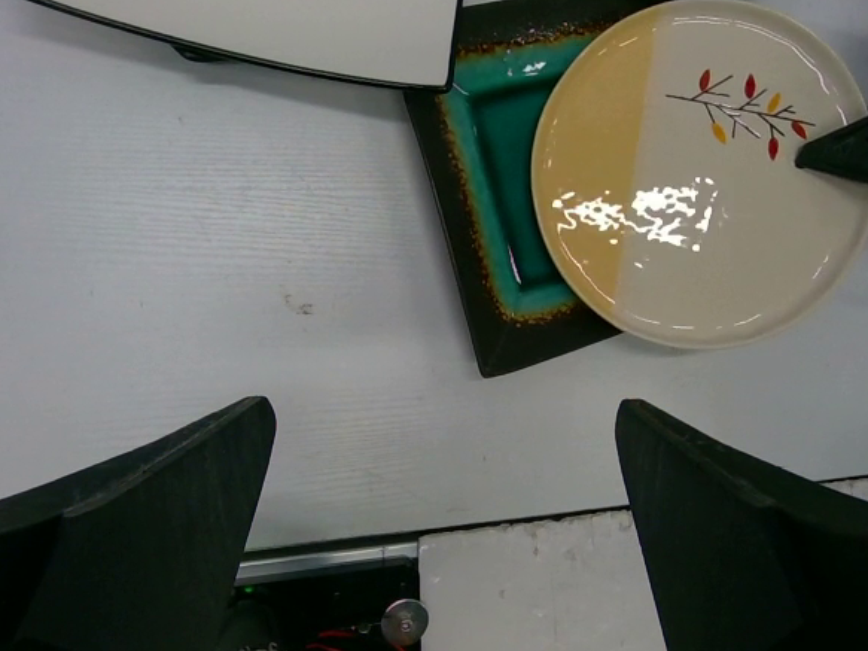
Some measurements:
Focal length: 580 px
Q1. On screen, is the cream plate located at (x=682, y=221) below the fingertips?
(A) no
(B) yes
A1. (A) no

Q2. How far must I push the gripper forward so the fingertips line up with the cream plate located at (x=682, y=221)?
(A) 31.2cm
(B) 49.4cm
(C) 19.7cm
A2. (C) 19.7cm

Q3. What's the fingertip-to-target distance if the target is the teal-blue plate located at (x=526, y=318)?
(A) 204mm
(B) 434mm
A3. (A) 204mm

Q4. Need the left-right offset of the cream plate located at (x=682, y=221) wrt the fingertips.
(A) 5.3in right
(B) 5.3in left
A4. (A) 5.3in right

